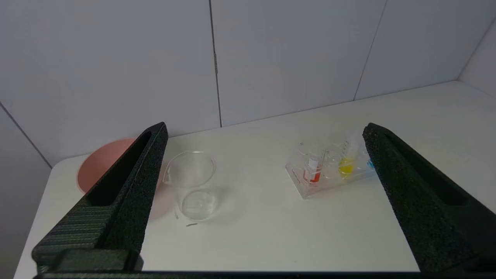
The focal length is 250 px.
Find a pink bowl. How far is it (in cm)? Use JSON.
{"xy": [99, 162], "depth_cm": 48.6}
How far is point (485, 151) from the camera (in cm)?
56.9
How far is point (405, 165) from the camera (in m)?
0.089
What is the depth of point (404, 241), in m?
0.421
